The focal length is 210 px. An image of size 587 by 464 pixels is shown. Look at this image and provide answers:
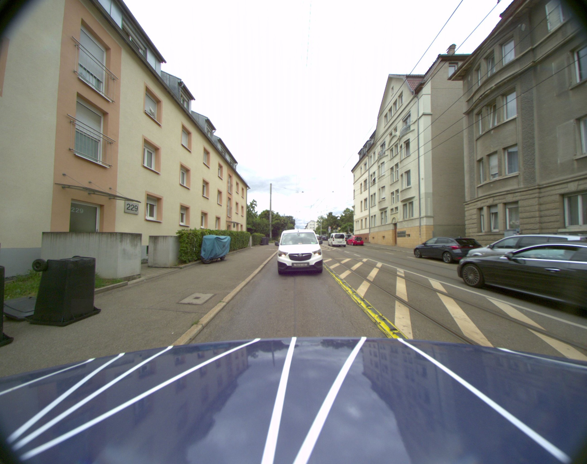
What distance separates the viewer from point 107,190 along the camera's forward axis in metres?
8.04

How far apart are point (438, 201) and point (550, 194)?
914 centimetres

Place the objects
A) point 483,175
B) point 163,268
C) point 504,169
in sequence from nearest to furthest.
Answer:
point 163,268 → point 504,169 → point 483,175

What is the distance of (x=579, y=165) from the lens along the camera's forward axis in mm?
9041

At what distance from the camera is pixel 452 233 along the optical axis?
1893 centimetres

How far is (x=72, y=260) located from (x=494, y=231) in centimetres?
1977

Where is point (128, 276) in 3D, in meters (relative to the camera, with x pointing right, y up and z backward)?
(-4.75, -1.21, -5.89)

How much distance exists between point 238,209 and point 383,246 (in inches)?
757

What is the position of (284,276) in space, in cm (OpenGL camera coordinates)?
(-41, -170, -826)

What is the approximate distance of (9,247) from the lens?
5.31 meters

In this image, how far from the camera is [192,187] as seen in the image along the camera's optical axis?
1455 centimetres

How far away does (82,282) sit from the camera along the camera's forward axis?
343 cm

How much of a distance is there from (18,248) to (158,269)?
342 centimetres

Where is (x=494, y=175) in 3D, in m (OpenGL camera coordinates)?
(12.29, 3.62, -12.70)

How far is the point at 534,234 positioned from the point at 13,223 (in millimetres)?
20383

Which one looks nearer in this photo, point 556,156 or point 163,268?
point 163,268

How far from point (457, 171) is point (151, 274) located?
24.6 meters

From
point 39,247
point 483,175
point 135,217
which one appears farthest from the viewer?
point 483,175

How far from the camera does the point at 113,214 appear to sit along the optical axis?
834 centimetres

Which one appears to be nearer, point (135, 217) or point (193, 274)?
point (193, 274)

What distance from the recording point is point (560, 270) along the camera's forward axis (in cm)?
396

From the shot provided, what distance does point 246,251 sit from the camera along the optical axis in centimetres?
1778

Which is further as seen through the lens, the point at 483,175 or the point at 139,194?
the point at 483,175
